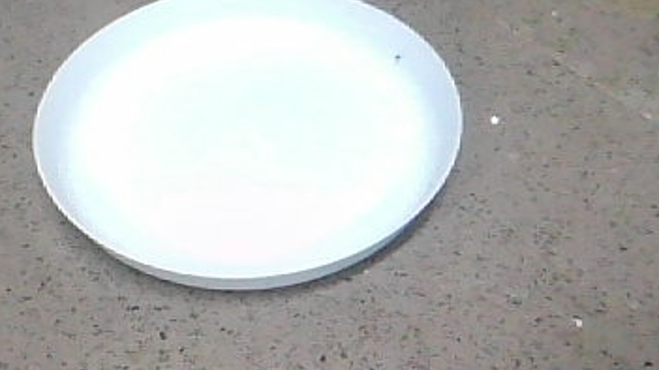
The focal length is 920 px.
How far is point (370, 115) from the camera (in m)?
0.416
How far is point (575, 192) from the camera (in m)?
0.386
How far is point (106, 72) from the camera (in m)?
0.437
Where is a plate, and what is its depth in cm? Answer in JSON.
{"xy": [245, 136], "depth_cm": 41.3}
